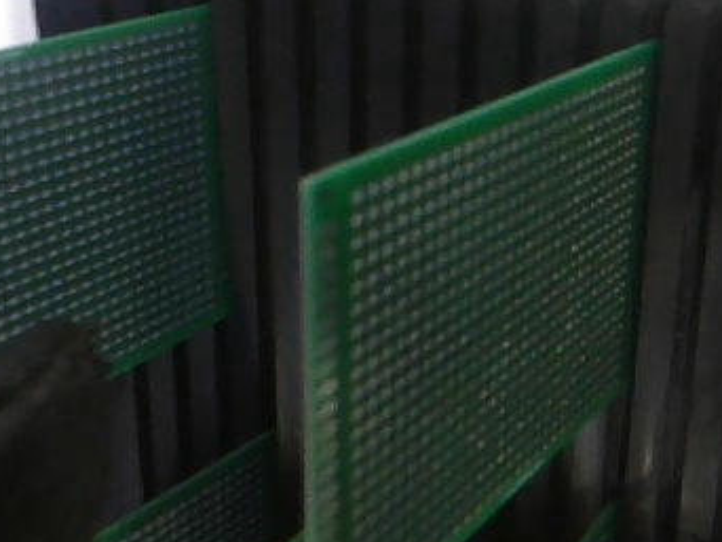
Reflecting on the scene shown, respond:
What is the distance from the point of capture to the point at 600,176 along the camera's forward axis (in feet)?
0.490

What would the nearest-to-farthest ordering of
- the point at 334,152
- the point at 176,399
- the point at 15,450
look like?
1. the point at 15,450
2. the point at 334,152
3. the point at 176,399

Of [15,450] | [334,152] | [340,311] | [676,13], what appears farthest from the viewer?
[334,152]

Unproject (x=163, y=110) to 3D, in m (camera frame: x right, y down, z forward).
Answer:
(-0.033, -0.027, 0.174)

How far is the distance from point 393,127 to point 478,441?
2.27 inches

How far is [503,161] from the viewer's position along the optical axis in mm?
127

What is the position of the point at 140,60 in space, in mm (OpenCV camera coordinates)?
(-36, -34, 168)

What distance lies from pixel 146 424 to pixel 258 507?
2.8 cm

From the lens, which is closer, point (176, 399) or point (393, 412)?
point (393, 412)

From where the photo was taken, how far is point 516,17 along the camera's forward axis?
158 millimetres

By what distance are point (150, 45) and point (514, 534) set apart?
0.354 ft

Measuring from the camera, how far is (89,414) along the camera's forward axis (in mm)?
101

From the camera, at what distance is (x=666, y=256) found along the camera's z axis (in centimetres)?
16.4

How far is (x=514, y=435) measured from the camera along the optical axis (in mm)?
148

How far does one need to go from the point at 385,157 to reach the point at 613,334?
0.074 meters

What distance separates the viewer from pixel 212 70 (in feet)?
0.592

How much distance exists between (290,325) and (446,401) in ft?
0.222

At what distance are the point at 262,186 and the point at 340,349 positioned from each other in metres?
0.080

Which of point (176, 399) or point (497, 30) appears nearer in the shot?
point (497, 30)

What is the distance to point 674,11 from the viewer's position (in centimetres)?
15.0

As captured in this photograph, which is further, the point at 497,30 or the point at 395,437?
the point at 497,30

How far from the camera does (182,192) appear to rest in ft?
0.598

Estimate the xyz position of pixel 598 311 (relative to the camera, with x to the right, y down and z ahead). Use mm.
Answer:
(37, 6, 161)
